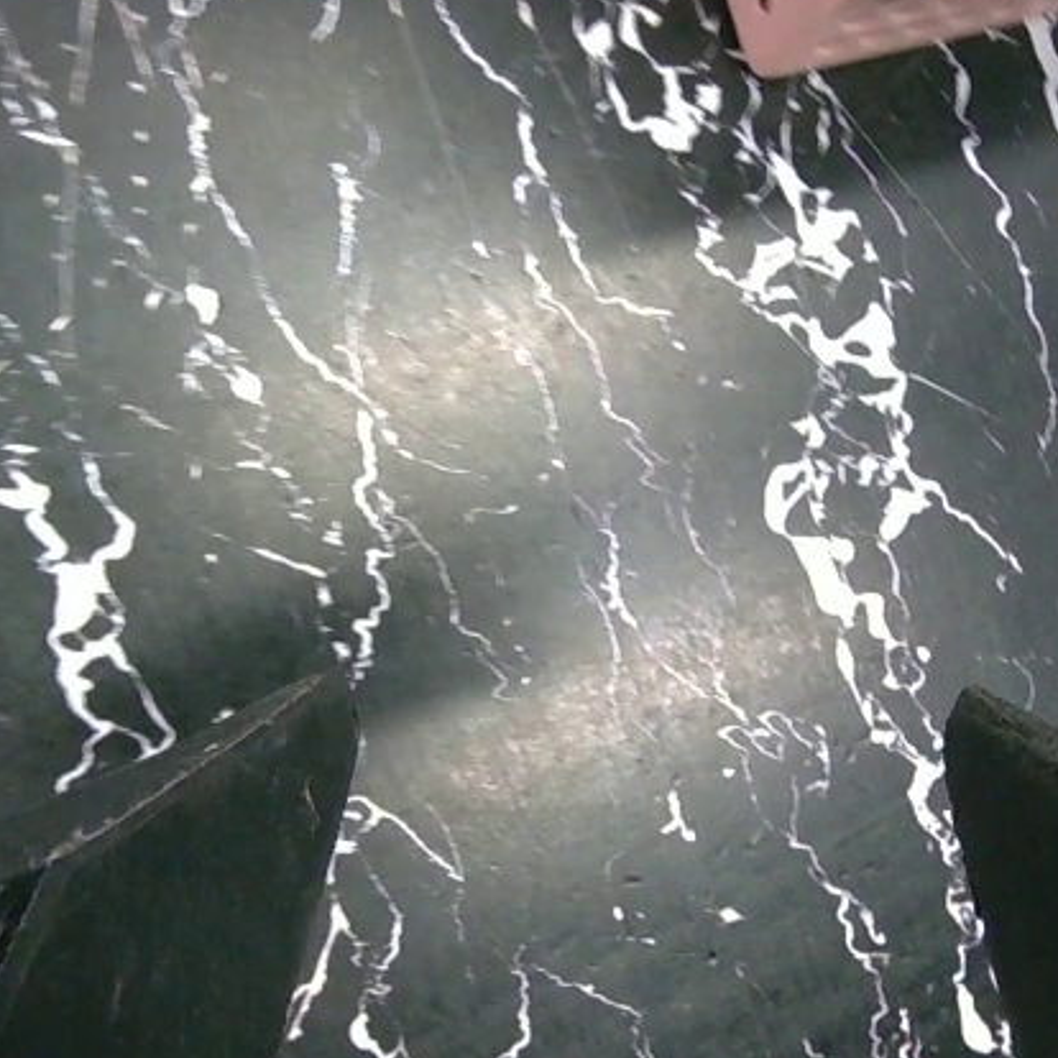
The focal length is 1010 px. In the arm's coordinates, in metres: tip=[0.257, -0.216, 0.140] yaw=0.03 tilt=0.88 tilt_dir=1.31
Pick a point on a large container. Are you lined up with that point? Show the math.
Large container: pixel (808, 14)
Spot straight below the gripper: (495, 635)
Offset right in the image ≈ 0.069 m
Offset up in the image ≈ 0.154 m
Image right, in the arm's axes = (cos(yaw), sin(yaw)) = (cos(0.03), sin(0.03)) = (1.000, 0.030)
Image up, in the arm's axes = (-sin(yaw), cos(yaw)) = (-0.030, 1.000)
Move = offset right * image right + offset up * image up = 0.069 * (1.000, 0.030) + 0.154 * (-0.030, 1.000) = (0.064, 0.156) m
Target = tip + move = (0.257, -0.216) + (0.064, 0.156) = (0.321, -0.060) m
Distance to move = sqrt(0.064^2 + 0.156^2) = 0.169 m
Lined up (within 0.02 m)? 0.169 >= 0.02, so no
